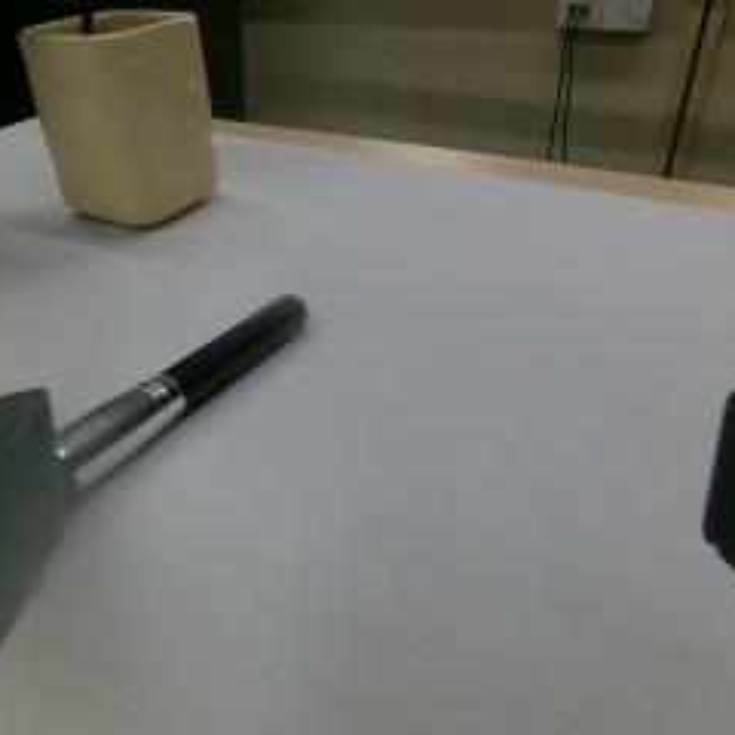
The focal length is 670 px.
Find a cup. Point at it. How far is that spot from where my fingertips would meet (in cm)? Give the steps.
Where the fingertips would meet: pixel (372, 405), depth: about 11.2 cm
Cup: pixel (117, 78), depth: about 34.7 cm
Ahead = object depth - fingertip depth = 34.7 - 11.2 = 23.5 cm
Right of the fingertips: about -11.5 cm
Down from the fingertips: about -15.8 cm
Distance = sqrt(ahead^2 + right^2 + down^2) = sqrt(23.5^2 + (-11.5)^2 + (-15.8)^2) = 30.6 cm
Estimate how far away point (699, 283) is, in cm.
31.3
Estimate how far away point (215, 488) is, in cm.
22.2
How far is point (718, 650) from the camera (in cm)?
16.5
